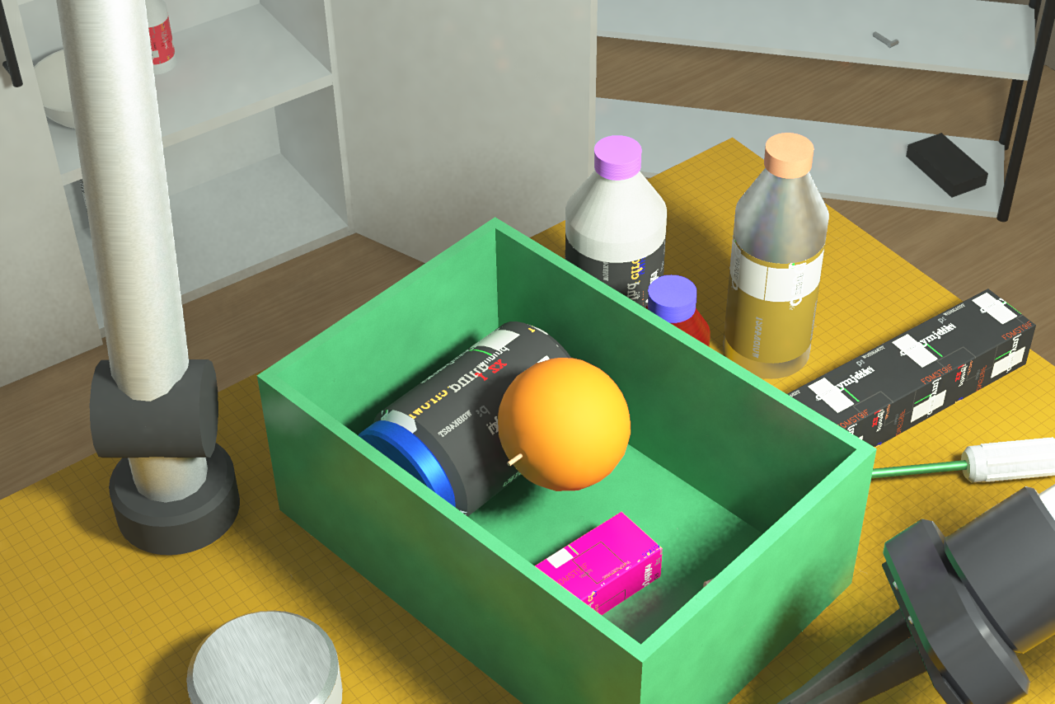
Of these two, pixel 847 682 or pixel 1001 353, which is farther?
pixel 1001 353

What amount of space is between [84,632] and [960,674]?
20.47 inches

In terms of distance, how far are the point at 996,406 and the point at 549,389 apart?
0.34 meters

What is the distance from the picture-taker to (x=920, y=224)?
2392mm

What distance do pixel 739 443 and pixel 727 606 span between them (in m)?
0.15

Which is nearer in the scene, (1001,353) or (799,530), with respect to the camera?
(799,530)

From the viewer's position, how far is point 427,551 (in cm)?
98.2

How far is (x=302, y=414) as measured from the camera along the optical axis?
100.5 cm

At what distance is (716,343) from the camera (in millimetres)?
1211

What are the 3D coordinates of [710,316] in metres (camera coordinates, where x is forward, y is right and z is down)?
(1.230, 0.130, -0.025)

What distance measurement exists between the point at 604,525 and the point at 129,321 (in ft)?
1.00

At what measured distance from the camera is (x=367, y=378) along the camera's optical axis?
1093mm

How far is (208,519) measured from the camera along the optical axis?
1066mm

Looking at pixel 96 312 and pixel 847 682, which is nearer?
pixel 847 682

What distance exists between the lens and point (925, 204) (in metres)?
2.41

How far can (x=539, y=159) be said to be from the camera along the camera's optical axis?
2089mm

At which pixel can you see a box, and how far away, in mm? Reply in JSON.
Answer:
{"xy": [922, 369], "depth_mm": 1135}

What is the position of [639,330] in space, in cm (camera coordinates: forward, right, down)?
(106.3, 6.8, -1.3)
